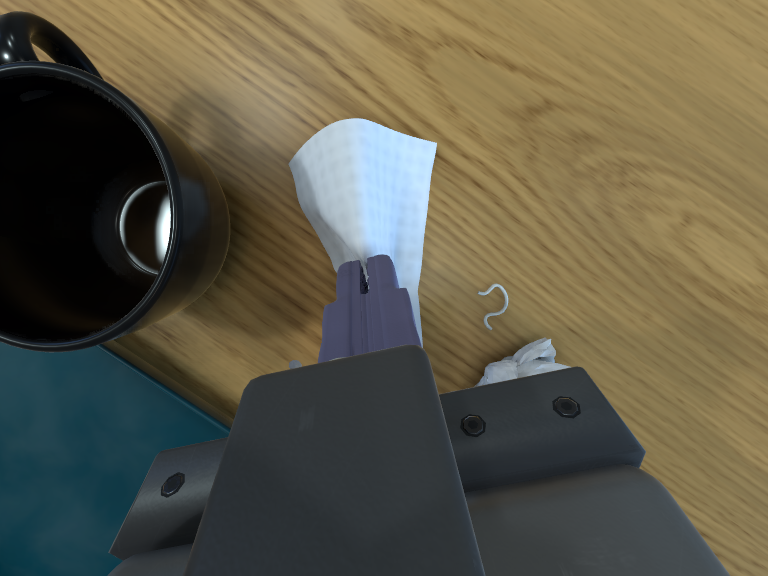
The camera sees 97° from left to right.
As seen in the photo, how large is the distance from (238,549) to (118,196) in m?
0.214

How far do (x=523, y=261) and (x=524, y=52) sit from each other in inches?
4.40

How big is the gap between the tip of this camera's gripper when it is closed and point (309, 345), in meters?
0.066

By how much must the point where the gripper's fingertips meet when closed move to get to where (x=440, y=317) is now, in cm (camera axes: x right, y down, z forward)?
(3.9, 1.9, 3.7)

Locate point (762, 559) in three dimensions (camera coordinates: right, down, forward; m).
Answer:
(0.221, 0.159, 0.199)

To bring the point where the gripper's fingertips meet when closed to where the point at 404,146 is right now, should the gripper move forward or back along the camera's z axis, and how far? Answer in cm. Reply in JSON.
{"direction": "forward", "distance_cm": 2.1}

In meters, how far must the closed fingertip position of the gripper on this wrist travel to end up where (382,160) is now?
0.063

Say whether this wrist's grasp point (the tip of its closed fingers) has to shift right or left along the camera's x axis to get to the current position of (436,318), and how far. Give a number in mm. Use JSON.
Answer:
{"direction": "right", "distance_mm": 36}

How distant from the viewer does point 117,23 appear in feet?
0.620

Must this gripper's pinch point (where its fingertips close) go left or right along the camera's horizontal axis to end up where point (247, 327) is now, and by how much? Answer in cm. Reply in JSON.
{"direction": "left", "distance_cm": 7.4}

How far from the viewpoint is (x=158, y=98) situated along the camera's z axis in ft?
0.628

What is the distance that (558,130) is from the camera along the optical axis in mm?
185

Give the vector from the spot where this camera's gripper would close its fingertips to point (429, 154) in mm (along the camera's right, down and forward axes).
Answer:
(31, -70, 27)

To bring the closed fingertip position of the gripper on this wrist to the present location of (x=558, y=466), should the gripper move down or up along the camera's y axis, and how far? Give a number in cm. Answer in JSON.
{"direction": "down", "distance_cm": 3.2}

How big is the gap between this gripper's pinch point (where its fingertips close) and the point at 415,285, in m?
0.043

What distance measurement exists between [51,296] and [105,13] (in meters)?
0.159

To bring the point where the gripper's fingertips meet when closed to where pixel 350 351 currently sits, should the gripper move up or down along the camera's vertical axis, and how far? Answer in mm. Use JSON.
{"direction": "down", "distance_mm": 21}

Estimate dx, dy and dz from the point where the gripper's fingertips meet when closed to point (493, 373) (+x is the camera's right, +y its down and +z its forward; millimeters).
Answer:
(63, 47, 19)

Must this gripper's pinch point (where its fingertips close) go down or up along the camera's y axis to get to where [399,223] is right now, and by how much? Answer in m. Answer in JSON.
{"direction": "up", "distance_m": 0.033}

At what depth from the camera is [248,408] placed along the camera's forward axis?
0.052 meters
